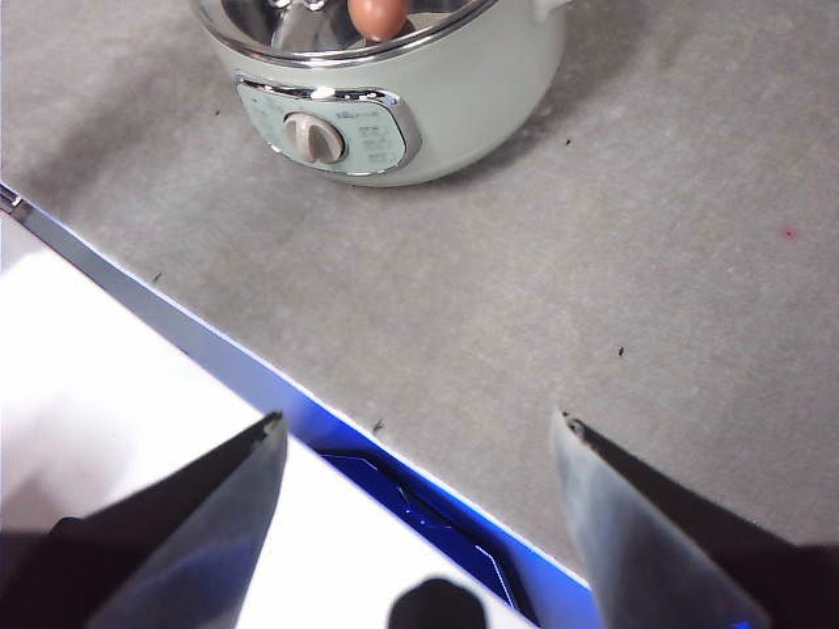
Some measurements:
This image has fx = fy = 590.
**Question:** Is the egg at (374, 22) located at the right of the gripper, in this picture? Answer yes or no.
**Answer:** no

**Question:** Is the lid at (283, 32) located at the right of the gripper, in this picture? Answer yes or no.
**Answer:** no

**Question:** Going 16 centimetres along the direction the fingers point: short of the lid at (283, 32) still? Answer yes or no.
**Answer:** yes

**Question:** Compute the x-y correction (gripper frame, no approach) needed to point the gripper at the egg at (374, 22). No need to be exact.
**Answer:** The gripper should go 4 centimetres left and 11 centimetres up.

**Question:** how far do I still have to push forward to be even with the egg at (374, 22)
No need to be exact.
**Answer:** Roughly 34 centimetres ahead of the tips.

